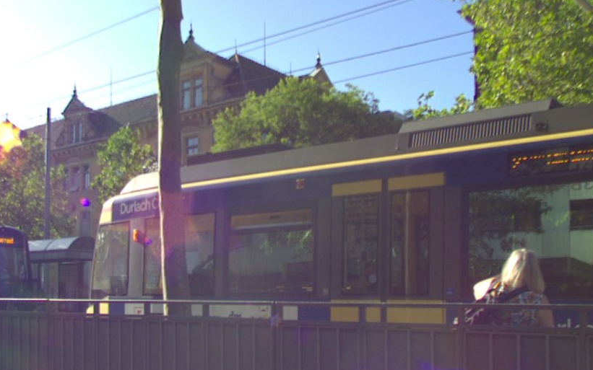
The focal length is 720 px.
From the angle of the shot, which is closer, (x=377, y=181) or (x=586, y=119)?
(x=586, y=119)

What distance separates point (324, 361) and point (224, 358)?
90 cm

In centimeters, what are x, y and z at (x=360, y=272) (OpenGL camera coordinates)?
(87, -120, -1008)

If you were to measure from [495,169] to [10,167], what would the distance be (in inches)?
1610

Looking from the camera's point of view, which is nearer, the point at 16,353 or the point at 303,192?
the point at 16,353

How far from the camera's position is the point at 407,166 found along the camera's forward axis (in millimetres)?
9016

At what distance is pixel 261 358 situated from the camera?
534cm

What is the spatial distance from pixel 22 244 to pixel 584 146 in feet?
59.3

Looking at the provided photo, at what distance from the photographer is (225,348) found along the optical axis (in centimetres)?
554

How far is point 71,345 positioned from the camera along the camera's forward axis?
261 inches

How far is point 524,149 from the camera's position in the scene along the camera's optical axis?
8.22 m

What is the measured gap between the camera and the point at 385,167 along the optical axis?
9.18 meters

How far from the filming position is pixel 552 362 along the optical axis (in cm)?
420

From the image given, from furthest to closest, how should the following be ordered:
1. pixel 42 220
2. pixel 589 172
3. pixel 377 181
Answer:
pixel 42 220 > pixel 377 181 > pixel 589 172

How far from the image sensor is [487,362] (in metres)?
4.43

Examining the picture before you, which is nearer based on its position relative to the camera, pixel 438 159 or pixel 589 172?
pixel 589 172

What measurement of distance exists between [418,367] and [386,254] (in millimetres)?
4480

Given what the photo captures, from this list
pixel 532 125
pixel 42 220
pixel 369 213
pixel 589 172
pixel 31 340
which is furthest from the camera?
pixel 42 220

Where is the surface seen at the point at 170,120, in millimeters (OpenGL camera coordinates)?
(-1299, 637, -7366)

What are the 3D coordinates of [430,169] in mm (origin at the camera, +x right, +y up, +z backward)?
(1545, 157, -8831)

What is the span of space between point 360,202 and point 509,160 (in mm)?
2431

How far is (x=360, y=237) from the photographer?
1014 centimetres

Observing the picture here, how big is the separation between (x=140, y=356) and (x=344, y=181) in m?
4.21
